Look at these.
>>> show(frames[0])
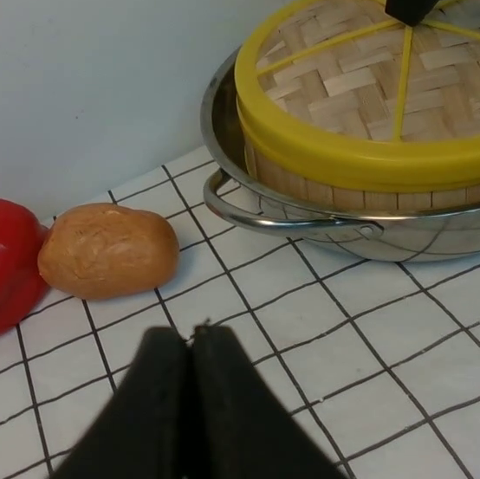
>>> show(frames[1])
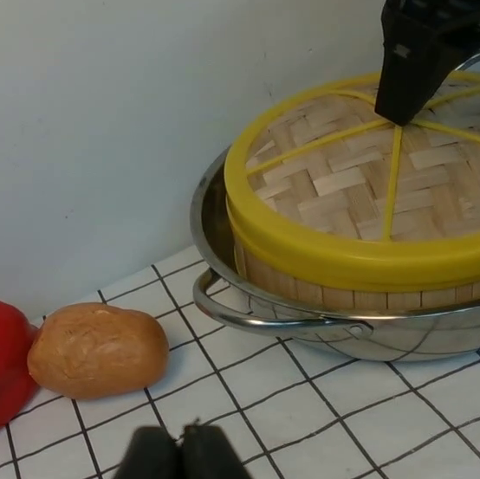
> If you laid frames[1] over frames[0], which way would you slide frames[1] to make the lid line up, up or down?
up
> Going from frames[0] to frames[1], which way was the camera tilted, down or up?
up
